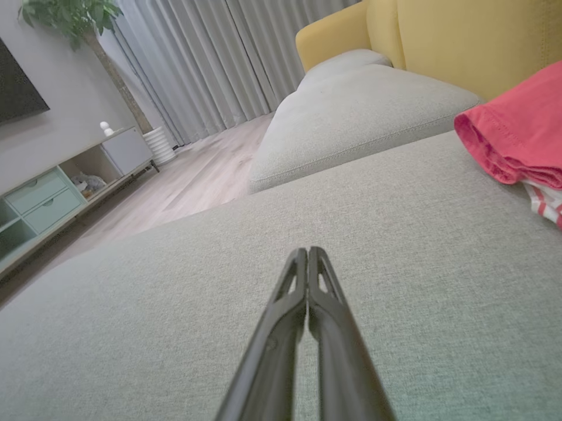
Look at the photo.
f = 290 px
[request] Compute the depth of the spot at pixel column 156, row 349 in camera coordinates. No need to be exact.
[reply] Approx. 9 in.
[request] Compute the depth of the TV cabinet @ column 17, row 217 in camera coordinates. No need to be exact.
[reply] Approx. 73 in.
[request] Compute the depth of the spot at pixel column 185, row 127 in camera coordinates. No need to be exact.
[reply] Approx. 157 in.
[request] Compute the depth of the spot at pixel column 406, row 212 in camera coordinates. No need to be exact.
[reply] Approx. 10 in.
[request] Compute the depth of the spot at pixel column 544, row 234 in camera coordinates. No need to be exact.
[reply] Approx. 7 in.
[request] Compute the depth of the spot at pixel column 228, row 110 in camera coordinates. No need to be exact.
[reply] Approx. 149 in.
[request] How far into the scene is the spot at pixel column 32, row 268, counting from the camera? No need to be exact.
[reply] Approx. 77 in.
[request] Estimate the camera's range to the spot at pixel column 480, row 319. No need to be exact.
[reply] Approx. 6 in.
